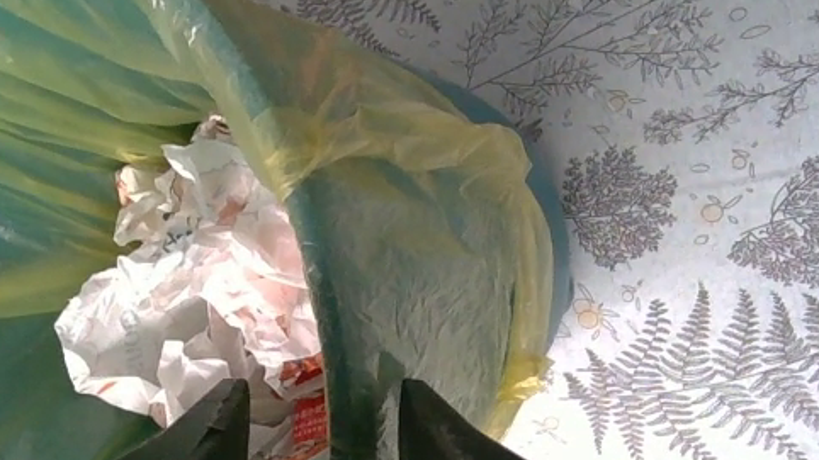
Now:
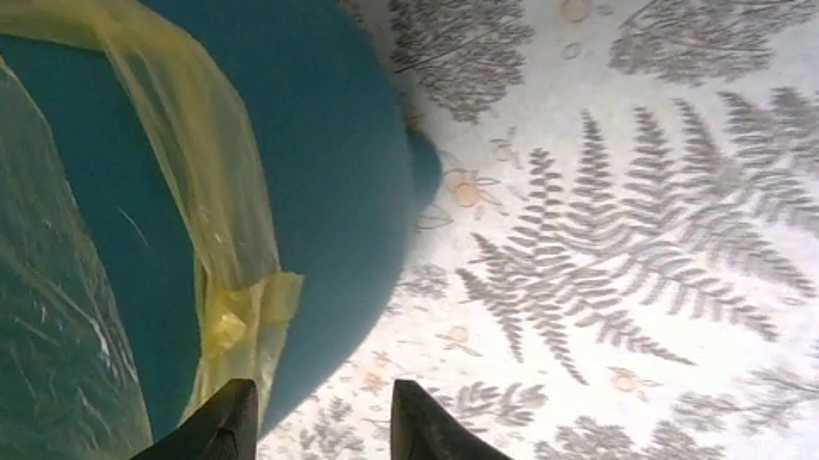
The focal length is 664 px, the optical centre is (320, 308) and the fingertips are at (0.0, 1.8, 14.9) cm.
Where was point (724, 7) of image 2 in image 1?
[818, 240]
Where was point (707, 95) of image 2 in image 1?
[794, 293]
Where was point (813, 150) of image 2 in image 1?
out of view
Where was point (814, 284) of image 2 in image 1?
out of view
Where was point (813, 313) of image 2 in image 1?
out of view
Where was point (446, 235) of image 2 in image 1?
[562, 345]
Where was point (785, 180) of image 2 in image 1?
out of view
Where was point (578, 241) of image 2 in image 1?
[672, 372]
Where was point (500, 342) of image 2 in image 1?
[585, 435]
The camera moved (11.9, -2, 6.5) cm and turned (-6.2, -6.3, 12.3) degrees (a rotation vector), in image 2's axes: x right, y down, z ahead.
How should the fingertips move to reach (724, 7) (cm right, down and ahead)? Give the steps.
Same point in image 1: (818, 240)
Lens distortion: small
Without the rotation = (818, 240) rotated by (6.2, 6.3, -12.3) degrees = (920, 29)
Disparity in x = 920 - 724 = 196 px
Pixels from centre = 920 - 320 = 600 px
Depth = (focal length × move right - pixels from centre × move ahead) / disparity = (664 × 11.9 - 600 × 6.5) / 196 = (7901.6 - 3900) / 196 = 4001.6 / 196 = 20.4 cm
Right of the camera ≈ 12.7 cm
Down from the camera ≈ -9.4 cm
Offset = (right, down, depth) - fingertips = (12.7, -9.4, 20.4) - (0.0, 1.8, 14.9) = (12.7, -11.2, 5.5) cm
Between the fingers? no
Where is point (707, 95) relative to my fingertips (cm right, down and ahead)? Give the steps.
Same point in image 1: (794, 293)
Lens distortion: small
Without the rotation = (794, 293) rotated by (6.2, 6.3, -12.3) degrees = (899, 96)
Disparity in x = 899 - 707 = 192 px
Pixels from centre = 899 - 320 = 579 px
Depth = (focal length × move right - pixels from centre × move ahead) / disparity = (664 × 11.9 - 579 × 6.5) / 192 = (7901.6 - 3763.5) / 192 = 4138.1 / 192 = 21.6 cm
Right of the camera ≈ 12.8 cm
Down from the camera ≈ -7.0 cm
Offset = (right, down, depth) - fingertips = (12.8, -7.0, 21.6) - (0.0, 1.8, 14.9) = (12.8, -8.8, 6.7) cm
Between the fingers? no
